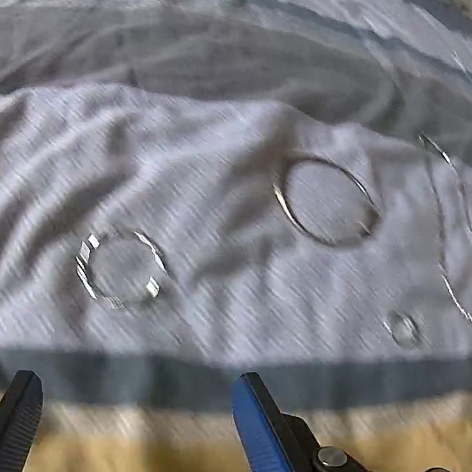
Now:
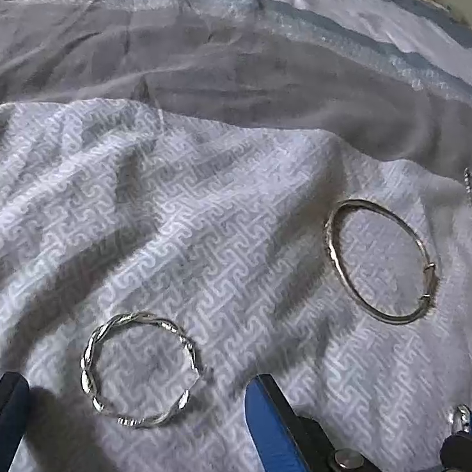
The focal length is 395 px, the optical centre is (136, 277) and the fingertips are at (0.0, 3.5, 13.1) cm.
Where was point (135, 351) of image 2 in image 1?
[119, 255]
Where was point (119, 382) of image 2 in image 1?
[106, 276]
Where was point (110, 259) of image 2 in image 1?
[101, 193]
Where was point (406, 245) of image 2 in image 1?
[349, 190]
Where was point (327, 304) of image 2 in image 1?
[269, 226]
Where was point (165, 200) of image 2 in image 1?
[143, 154]
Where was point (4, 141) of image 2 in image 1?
[23, 116]
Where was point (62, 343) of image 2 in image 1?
[66, 249]
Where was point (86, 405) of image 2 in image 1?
[82, 291]
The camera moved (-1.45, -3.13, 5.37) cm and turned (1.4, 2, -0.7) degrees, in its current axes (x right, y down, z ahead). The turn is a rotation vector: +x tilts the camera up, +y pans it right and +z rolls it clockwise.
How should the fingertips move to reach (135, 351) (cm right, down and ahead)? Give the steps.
Match in image 1: (119, 255)
Lens distortion: small
With the camera's turn undone = (119, 255) rotated by (-1.4, -2, 0.7) degrees = (105, 264)
Parallax in y = 264 − 351 = -87 px
Pixels from centre = 264 − 277 = -13 px
Depth = (focal length × move down − pixels from centre × move ahead) / parallax = (395 × (-3.13) − (-13) × 5.37) / (-87) = (-1236.35 − (-69.81)) / (-87) = -1166.54 / (-87) = 13.4 cm
Right of the camera = (x − centre x) × depth / focal length = (135 − 136) × 13.4 / 395 = 0.0 cm
Down from the camera = (y − centre y) × depth / focal length = (351 − 277) × 13.4 / 395 = 2.5 cm
From the fingertips = (right, down, depth) − fingertips = (0.0, 2.5, 13.4) − (0.0, 3.5, 13.1) = (0.0, -1.0, 0.3) cm
Between the fingers? maybe
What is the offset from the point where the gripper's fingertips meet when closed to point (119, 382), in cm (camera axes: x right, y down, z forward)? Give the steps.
Match in image 1: (106, 276)
Lens distortion: small
With the camera's turn undone = (106, 276) rotated by (-1.4, -2, 0.7) degrees = (92, 285)
Parallax in y = 285 − 382 = -97 px
Pixels from centre = 285 − 277 = 8 px
Depth = (focal length × move down − pixels from centre × move ahead) / parallax = (395 × (-3.13) − 8 × 5.37) / (-97) = (-1236.35 − 42.96) / (-97) = -1279.31 / (-97) = 13.2 cm
Right of the camera = (x − centre x) × depth / focal length = (119 − 136) × 13.2 / 395 = -0.6 cm
Down from the camera = (y − centre y) × depth / focal length = (382 − 277) × 13.2 / 395 = 3.5 cm
From the fingertips = (right, down, depth) − fingertips = (-0.6, 3.5, 13.2) − (0.0, 3.5, 13.1) = (-0.6, 0.0, 0.1) cm
Between the fingers? yes
